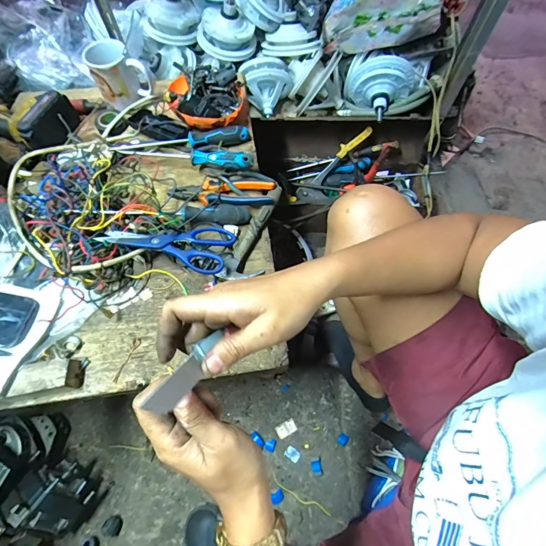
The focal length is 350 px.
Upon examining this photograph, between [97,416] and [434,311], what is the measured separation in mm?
721

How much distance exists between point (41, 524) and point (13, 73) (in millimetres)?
893

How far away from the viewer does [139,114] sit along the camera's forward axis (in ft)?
2.268

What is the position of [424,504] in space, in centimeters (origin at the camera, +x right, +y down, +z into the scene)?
(14.2, 21.7, 32.5)

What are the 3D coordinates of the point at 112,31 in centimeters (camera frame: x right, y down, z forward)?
(-31.9, -47.9, 68.7)

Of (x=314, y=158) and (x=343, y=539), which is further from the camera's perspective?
(x=314, y=158)

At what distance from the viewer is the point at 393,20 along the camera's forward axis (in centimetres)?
72.9

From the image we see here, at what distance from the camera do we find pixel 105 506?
0.701 m

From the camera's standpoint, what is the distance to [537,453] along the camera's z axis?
0.764ft

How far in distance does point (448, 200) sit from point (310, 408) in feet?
2.382

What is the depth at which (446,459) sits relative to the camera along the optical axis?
0.305 m

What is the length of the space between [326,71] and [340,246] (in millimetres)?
571

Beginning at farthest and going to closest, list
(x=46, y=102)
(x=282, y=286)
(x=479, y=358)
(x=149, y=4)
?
(x=149, y=4)
(x=46, y=102)
(x=479, y=358)
(x=282, y=286)

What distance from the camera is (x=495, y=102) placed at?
1.252 meters

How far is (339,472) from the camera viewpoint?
2.383 feet

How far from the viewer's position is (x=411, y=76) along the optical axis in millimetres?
783

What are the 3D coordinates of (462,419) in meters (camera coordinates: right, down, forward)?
(0.165, 0.127, 0.301)

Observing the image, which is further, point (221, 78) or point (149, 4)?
point (149, 4)

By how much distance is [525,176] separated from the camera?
3.584 ft

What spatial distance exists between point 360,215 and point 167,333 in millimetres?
277

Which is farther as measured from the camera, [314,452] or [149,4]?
[149,4]

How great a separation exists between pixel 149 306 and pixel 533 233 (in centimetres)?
49.1

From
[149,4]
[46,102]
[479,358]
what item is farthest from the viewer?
[149,4]
